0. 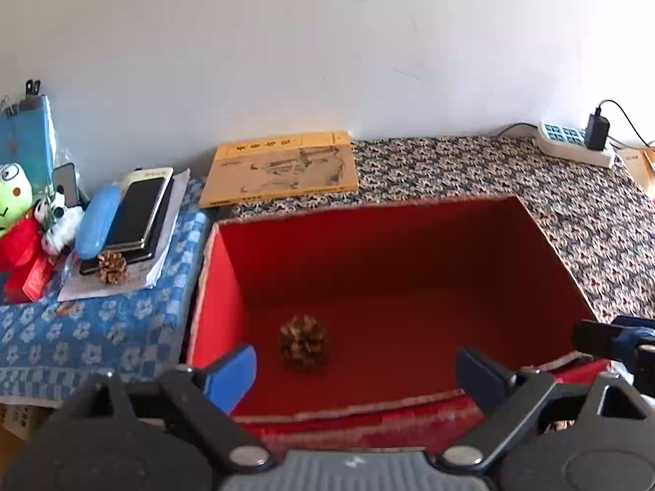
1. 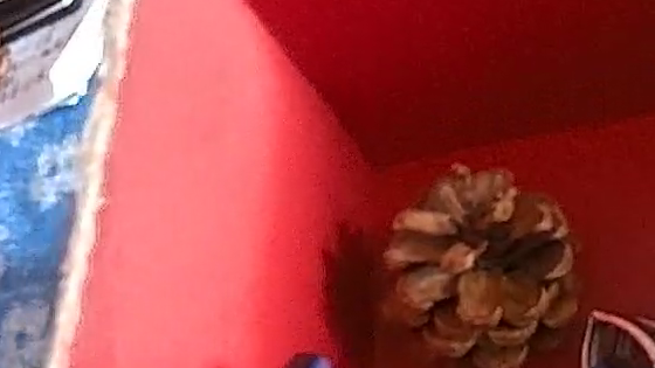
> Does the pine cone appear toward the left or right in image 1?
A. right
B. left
A
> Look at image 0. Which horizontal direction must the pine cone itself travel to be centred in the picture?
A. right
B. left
A
